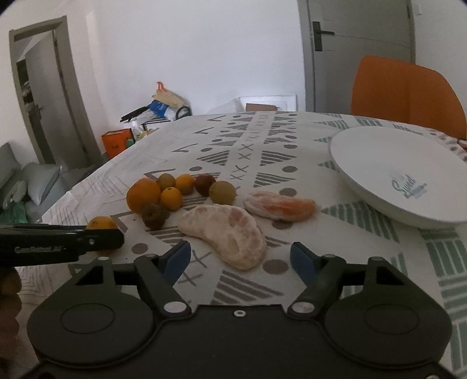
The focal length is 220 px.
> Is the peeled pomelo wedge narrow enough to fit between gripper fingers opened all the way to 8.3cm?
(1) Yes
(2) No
1
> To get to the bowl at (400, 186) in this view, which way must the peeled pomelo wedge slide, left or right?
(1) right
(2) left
1
